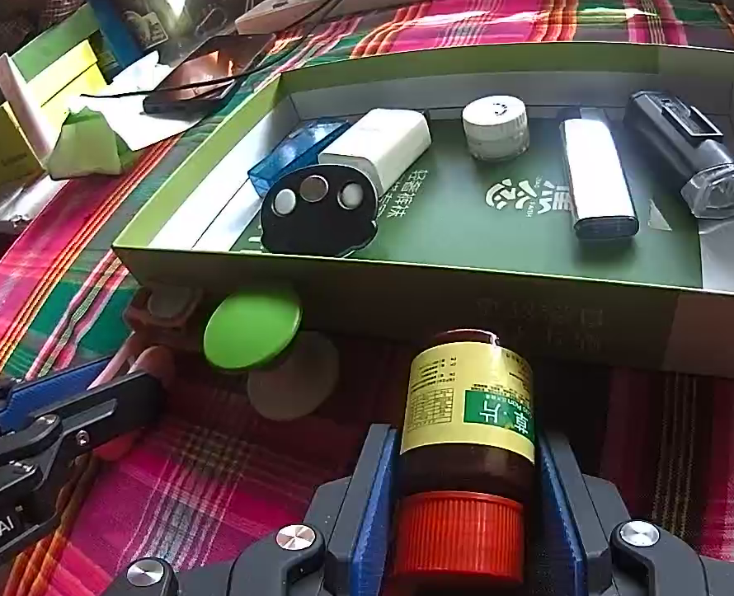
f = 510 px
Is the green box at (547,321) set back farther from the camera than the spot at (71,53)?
Nope.
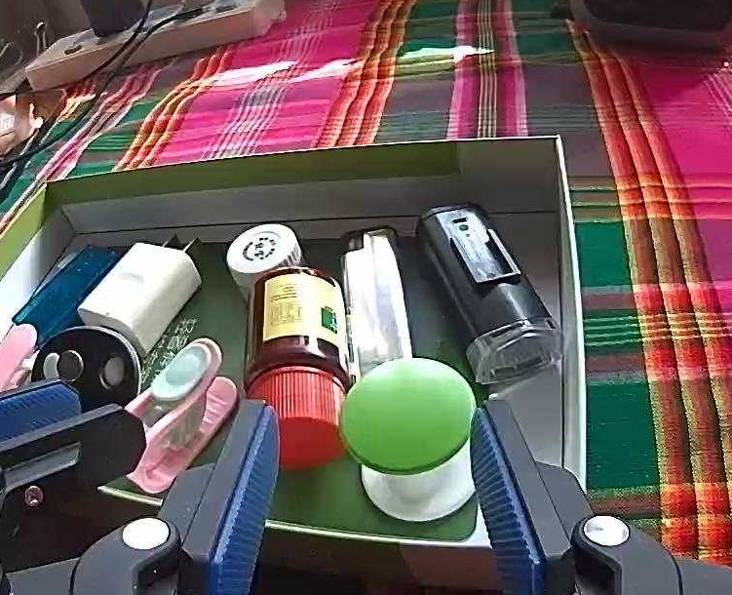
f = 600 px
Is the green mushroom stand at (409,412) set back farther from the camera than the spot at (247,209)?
Nope.
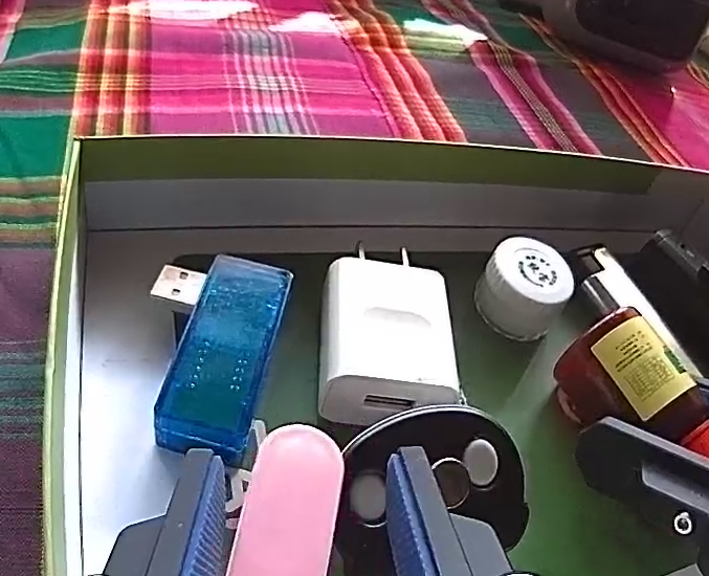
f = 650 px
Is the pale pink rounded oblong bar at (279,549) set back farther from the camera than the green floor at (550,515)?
Nope.
